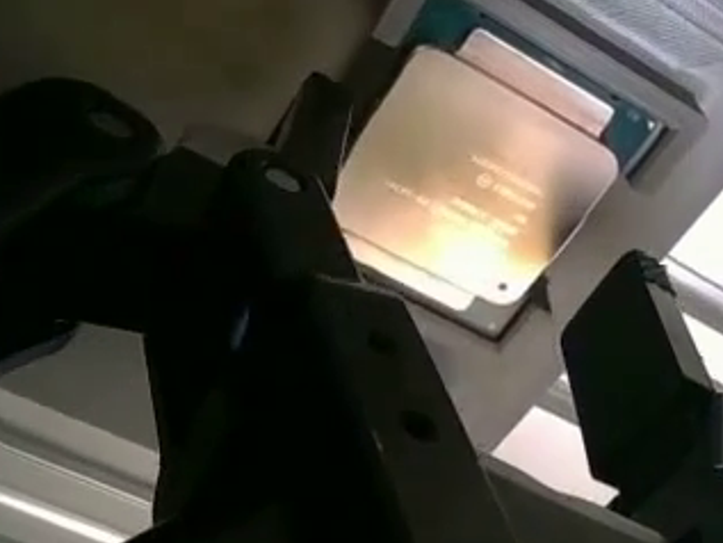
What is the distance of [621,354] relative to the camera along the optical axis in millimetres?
139

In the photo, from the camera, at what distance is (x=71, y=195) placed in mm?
102

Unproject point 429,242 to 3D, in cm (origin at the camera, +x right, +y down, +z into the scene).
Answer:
(1.3, -0.5, 16.3)

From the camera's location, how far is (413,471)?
73mm

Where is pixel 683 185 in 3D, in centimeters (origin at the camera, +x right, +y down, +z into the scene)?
(6.1, -1.6, 16.7)

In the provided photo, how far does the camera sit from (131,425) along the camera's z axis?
21.4 cm

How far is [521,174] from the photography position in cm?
15.4

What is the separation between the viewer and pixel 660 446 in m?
0.12

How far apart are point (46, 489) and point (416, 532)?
18.8 centimetres

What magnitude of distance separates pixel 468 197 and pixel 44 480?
13.8 cm

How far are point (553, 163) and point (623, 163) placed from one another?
0.045 feet

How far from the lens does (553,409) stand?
211mm

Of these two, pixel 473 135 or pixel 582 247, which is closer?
pixel 473 135

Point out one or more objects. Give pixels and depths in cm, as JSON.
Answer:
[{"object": "cpu", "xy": [475, 179], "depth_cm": 15.5}]

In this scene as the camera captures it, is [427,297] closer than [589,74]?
No

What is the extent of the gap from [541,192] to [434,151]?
2.0 cm

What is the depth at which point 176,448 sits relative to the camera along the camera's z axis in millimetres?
100
